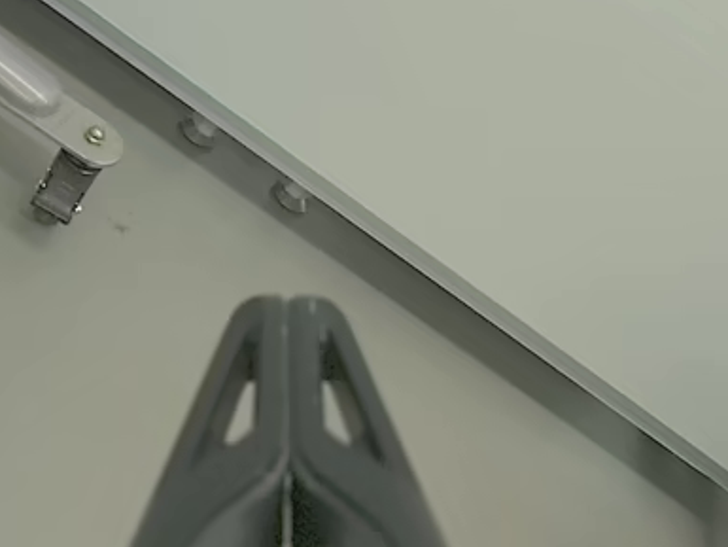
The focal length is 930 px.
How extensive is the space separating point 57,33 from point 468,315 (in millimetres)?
441

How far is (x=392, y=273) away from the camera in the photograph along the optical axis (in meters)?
0.849

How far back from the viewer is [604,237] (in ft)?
2.384

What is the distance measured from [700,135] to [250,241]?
1.110ft

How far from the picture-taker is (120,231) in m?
0.662

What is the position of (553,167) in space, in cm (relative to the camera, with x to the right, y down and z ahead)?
(13.6, -7.6, 69.5)

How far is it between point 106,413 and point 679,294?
0.449 metres

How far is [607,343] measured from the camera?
2.603 feet

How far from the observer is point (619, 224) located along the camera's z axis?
71.8 centimetres

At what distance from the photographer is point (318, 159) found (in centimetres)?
71.8

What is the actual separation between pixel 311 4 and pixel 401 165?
14.2cm

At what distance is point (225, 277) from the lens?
2.331 ft

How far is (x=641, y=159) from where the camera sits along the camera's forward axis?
681 mm

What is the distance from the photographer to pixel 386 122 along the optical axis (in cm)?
68.7

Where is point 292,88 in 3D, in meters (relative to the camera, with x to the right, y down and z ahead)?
(-0.053, -0.135, 0.681)

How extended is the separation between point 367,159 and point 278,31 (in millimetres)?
121

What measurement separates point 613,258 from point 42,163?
432 millimetres

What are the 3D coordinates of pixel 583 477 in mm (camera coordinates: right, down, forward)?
(193, 182, 852)
